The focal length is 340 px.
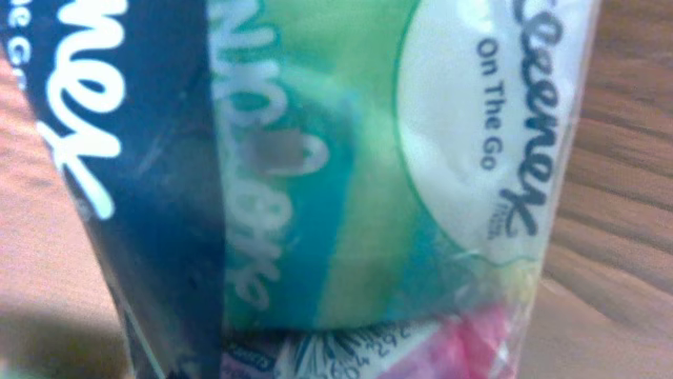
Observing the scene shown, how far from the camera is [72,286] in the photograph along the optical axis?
0.142 metres

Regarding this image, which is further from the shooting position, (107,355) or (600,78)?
(107,355)

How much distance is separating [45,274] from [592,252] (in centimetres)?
21.6

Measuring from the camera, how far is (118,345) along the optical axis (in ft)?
0.489

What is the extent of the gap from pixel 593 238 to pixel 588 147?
0.034 meters

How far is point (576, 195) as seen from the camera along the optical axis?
0.117m

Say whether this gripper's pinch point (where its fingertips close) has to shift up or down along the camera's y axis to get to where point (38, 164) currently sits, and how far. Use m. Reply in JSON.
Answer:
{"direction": "up", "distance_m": 0.043}

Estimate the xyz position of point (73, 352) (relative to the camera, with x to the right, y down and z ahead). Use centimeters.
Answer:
(-11.9, 7.3, 15.2)

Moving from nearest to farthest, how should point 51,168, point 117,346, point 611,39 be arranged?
point 611,39
point 51,168
point 117,346

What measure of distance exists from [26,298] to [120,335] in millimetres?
43

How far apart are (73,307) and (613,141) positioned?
0.218 m

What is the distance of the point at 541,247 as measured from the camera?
122 millimetres

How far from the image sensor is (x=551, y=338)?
0.439 ft

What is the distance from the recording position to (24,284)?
144 millimetres

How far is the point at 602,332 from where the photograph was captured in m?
0.131

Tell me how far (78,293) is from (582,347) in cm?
20.8

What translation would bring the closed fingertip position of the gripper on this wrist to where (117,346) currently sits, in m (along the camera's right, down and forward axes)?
(-0.097, 0.035, 0.054)

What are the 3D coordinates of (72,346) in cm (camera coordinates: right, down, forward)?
(-11.9, 7.0, 15.1)

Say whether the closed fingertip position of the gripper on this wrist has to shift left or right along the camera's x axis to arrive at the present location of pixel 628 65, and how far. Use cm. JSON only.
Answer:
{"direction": "right", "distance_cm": 9.0}

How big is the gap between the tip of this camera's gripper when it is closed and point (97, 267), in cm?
10.7

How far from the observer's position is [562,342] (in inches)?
5.27

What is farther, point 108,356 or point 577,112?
point 108,356

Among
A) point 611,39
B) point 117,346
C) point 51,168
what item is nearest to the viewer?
point 611,39

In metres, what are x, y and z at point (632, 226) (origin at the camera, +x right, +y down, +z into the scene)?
(0.103, 0.013, 0.119)

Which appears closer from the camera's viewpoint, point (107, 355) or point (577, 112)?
point (577, 112)

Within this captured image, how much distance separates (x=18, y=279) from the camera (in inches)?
5.65

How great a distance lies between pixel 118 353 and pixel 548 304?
0.181 m
